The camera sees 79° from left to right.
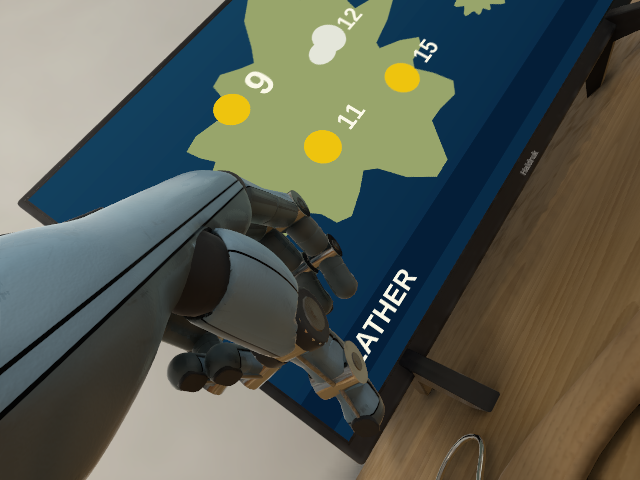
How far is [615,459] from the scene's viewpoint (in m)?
0.17

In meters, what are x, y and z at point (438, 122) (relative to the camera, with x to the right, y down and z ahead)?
(0.138, -0.137, 0.452)

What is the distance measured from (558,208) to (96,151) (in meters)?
0.51

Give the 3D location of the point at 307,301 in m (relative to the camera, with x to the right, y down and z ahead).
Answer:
(-0.004, 0.022, 0.140)

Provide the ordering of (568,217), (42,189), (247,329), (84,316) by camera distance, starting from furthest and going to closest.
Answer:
(42,189) > (568,217) > (247,329) > (84,316)

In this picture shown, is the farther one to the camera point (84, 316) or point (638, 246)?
point (638, 246)

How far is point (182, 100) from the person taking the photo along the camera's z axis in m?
0.45

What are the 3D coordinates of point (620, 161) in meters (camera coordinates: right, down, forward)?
(0.275, -0.072, 0.355)

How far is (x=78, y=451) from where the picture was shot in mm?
59

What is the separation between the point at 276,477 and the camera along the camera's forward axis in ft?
1.64

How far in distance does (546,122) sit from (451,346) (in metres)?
0.29

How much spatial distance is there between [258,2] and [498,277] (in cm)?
45.9

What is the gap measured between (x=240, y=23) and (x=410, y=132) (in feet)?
0.84

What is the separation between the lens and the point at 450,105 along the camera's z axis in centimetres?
46.0

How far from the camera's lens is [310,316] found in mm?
136

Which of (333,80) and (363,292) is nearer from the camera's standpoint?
(363,292)

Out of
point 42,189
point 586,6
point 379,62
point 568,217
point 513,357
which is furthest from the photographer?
point 586,6

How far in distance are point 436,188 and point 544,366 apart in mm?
218

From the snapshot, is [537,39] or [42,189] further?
[537,39]

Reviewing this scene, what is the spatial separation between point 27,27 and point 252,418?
78.4cm

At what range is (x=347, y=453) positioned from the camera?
1.138 feet

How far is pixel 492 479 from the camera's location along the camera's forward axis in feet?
0.79

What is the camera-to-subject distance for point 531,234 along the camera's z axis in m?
0.46
